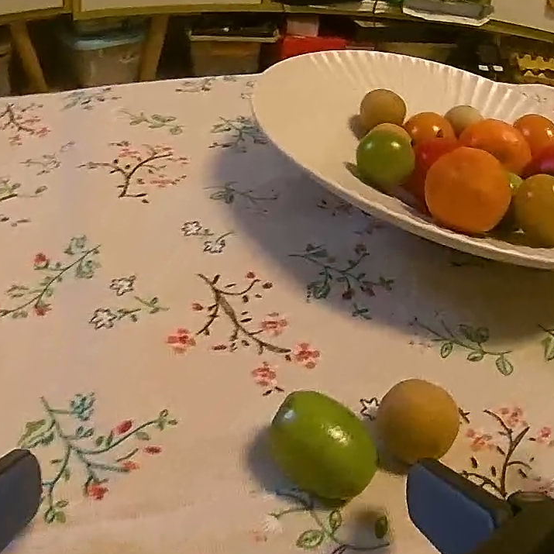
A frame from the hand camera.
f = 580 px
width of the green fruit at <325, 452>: 3.3 cm
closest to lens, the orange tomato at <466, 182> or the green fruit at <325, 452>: the green fruit
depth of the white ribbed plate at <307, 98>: 28.5 cm
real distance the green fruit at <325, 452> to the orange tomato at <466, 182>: 12.8 cm
